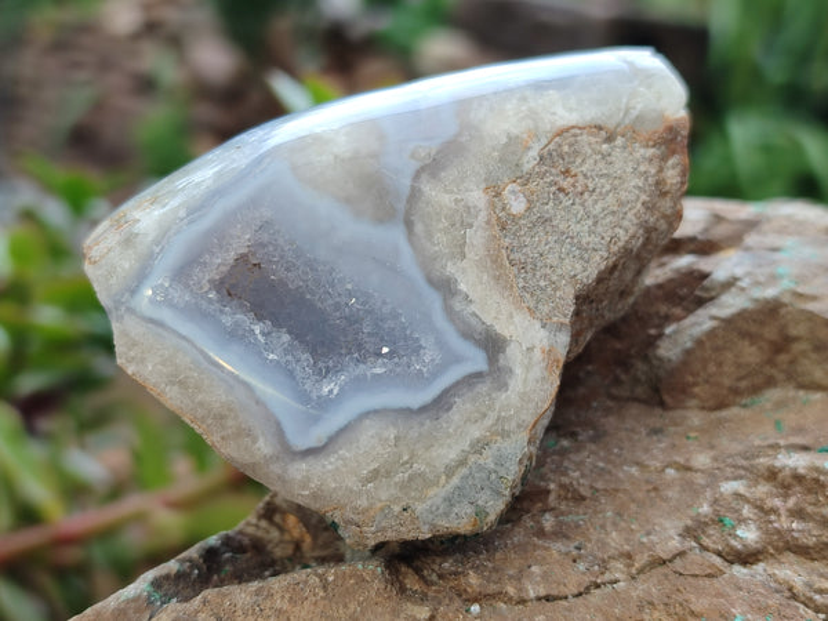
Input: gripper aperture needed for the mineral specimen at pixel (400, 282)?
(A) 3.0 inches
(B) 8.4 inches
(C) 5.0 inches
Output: (A) 3.0 inches
